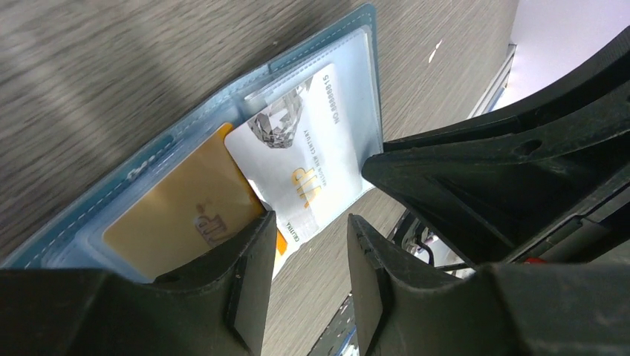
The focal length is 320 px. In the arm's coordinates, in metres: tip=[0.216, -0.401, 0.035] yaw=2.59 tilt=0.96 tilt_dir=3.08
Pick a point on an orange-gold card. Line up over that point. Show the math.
Orange-gold card: at (200, 205)
Going straight down, the gripper lands at: (291, 210)
Error right in the image: about -0.045 m
Error up in the image: about 0.024 m
Image right, in the arm's axes = (cos(yaw), sin(yaw)) = (cos(2.59), sin(2.59)) = (-0.852, 0.524)
Image up, in the arm's axes = (-sin(yaw), cos(yaw)) = (-0.524, -0.852)
Move = error right * image right + error up * image up = -0.045 * (-0.852, 0.524) + 0.024 * (-0.524, -0.852) = (0.026, -0.044) m
Goal = tip + move = (0.216, -0.401) + (0.026, -0.044) = (0.242, -0.445) m
Distance to move = sqrt(0.026^2 + (-0.044)^2) = 0.051 m
Lined up before moving (within 0.02 m)? 0.051 >= 0.02, so no
